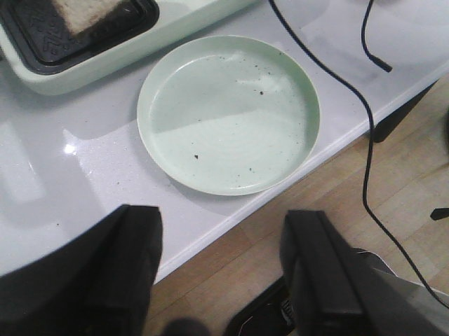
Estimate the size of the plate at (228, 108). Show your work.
True span ≈ 18.4 cm
Edges: (137, 115), (319, 115)
Apparent span = 319 - 137 = 182 px
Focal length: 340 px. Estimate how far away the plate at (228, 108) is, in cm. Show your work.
Depth = focal length * true span / apparent span = 340 * 18.4 / 182 = 34.4 cm
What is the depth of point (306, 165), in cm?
34.5
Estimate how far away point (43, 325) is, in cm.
6.1
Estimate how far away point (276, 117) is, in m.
0.364
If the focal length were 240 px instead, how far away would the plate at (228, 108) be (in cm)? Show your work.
Depth = focal length * true span / apparent span = 240 * 18.4 / 182 = 24.3 cm
